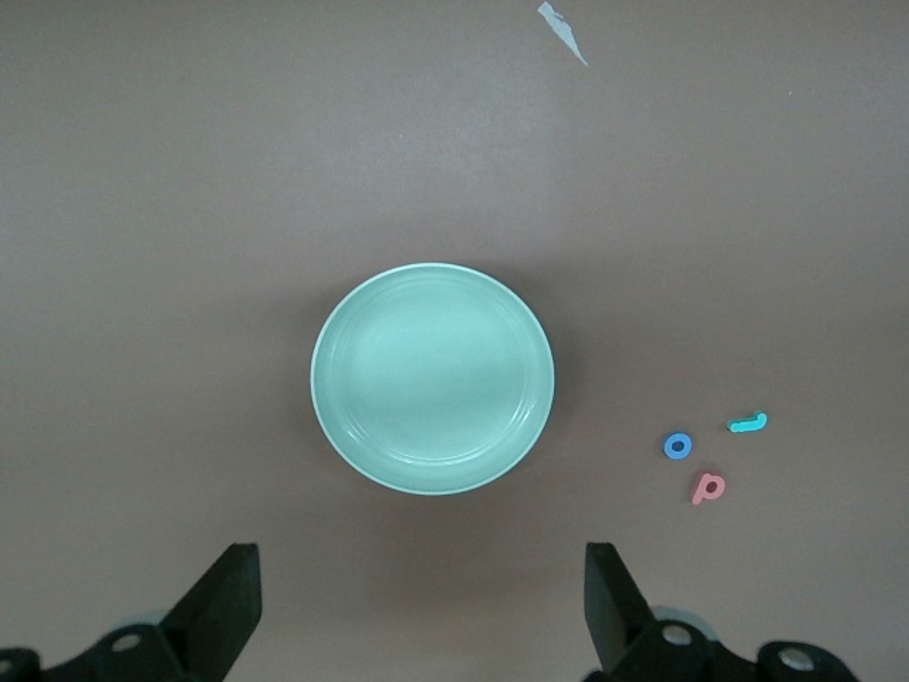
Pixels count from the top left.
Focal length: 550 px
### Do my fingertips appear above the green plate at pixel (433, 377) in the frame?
No.

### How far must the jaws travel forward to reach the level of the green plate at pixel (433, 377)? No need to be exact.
Approximately 306 mm.

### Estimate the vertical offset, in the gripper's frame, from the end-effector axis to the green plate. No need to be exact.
Offset is 10 mm up.

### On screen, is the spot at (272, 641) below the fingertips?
Yes.

